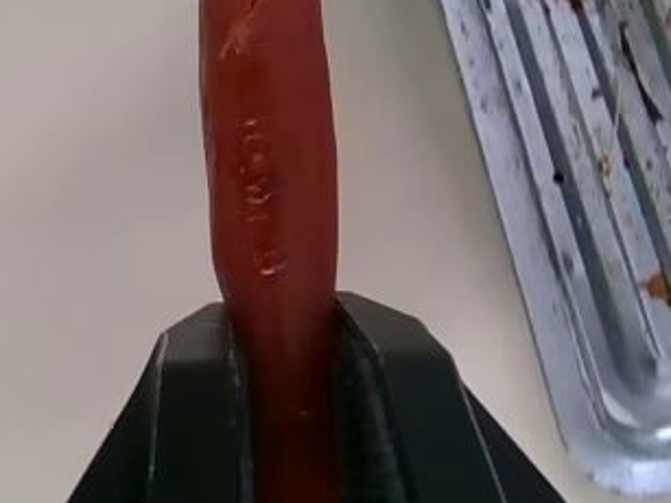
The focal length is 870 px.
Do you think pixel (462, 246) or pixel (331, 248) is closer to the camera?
Pixel (331, 248)
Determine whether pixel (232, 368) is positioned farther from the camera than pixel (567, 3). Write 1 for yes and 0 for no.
0
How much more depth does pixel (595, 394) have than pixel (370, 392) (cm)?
8.8 centimeters
